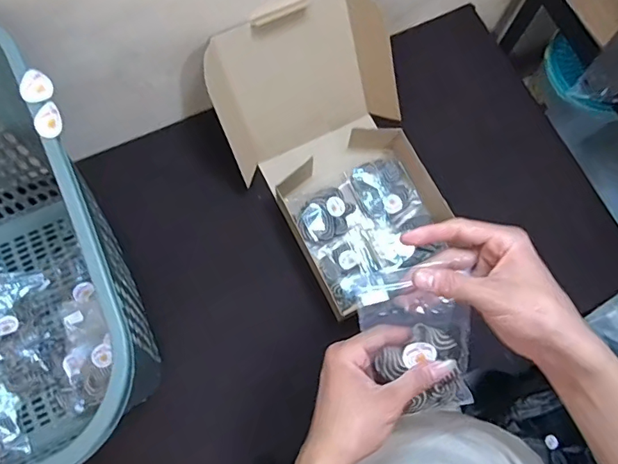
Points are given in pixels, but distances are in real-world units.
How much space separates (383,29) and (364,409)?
52.6 centimetres

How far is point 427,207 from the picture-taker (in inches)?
29.69

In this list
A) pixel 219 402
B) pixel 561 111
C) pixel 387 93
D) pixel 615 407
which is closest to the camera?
pixel 615 407

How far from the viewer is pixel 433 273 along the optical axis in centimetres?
38.3

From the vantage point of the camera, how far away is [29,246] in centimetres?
73.3

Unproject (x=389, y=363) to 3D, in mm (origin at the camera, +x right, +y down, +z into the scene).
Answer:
(71, 115, 428)

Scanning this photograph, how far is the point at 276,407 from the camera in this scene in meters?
0.716

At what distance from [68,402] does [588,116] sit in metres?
1.070

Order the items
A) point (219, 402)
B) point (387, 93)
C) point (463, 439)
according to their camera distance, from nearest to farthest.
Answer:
point (463, 439)
point (219, 402)
point (387, 93)

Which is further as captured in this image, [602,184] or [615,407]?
[602,184]

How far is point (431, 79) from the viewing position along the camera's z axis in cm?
77.4

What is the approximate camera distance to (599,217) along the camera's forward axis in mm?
767

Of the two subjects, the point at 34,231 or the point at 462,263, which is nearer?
the point at 462,263

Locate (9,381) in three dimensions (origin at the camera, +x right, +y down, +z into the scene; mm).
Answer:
(-400, 199, 650)

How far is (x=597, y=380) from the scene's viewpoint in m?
0.365

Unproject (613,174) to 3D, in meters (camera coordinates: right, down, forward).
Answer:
(0.679, -0.128, 1.085)

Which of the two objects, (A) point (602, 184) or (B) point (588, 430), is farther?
(A) point (602, 184)

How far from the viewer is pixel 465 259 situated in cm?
42.0

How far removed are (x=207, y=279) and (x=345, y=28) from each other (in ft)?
1.429

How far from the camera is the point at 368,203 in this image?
75.7 cm

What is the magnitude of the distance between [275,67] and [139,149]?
0.248 metres

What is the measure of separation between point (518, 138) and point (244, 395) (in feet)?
1.925

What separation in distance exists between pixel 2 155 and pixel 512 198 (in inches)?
28.97
